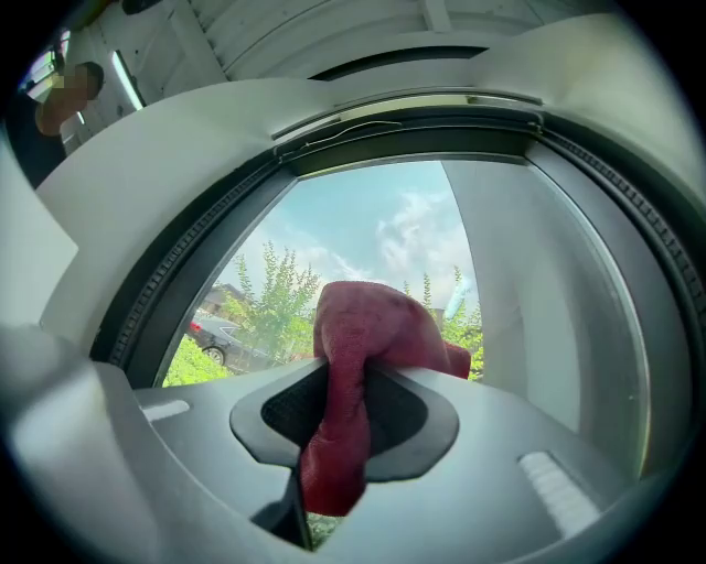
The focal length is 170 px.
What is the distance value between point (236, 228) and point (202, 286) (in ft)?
0.477

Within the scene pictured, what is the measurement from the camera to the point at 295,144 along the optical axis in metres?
0.379

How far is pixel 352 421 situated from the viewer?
3.42 inches

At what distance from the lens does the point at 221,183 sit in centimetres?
29.6

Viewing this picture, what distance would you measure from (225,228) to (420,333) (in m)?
0.392

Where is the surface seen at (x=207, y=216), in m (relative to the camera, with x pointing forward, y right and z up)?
(0.255, -0.285, 0.123)

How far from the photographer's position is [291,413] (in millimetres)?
63

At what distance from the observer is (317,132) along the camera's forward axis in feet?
1.136

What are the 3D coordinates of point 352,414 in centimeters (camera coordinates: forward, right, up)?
(8.8, 0.0, -8.6)

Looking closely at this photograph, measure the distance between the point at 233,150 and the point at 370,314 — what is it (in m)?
0.506

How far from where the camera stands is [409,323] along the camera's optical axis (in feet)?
0.343

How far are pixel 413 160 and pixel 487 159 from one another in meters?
0.193

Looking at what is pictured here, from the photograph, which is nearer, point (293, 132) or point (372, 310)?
point (372, 310)

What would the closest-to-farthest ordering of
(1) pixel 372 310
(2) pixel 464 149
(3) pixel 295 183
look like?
(1) pixel 372 310 → (2) pixel 464 149 → (3) pixel 295 183

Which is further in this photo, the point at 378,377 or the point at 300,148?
the point at 300,148

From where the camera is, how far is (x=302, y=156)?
1.291ft

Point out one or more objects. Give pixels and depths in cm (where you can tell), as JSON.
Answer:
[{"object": "glass", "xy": [385, 232]}, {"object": "red cloth", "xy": [368, 331], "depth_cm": 9.9}]

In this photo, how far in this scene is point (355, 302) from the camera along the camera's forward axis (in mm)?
109
